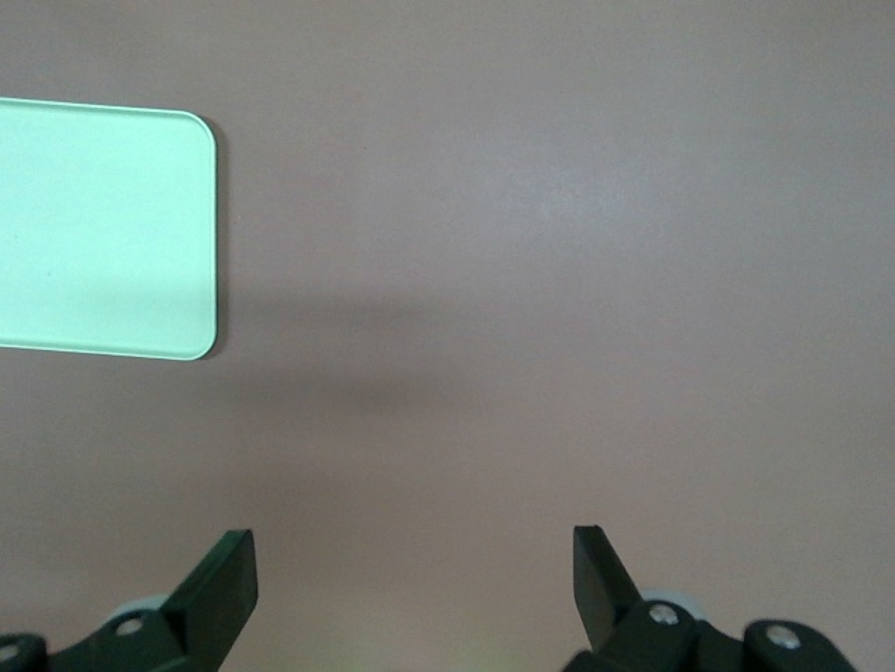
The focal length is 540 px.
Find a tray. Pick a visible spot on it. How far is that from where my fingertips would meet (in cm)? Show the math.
Where the fingertips would meet: at (415, 535), depth: about 16.4 cm
Tray: at (109, 273), depth: about 59.4 cm
Ahead = object depth - fingertip depth = 59.4 - 16.4 = 43.0 cm
Right of the fingertips: about -36.7 cm
Down from the fingertips: about -13.1 cm
Total distance = sqrt(ahead^2 + right^2 + down^2) = sqrt(43.0^2 + (-36.7)^2 + (-13.1)^2) = 58.0 cm
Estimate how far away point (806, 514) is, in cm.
63.0
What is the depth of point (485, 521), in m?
0.642
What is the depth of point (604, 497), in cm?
63.3
